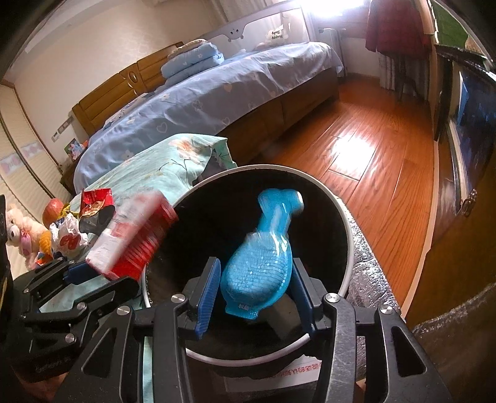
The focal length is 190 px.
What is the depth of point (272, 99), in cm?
78.8
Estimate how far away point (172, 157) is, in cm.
27.9
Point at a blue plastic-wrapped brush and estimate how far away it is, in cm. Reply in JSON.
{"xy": [263, 260], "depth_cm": 10.9}
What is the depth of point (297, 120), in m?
1.039
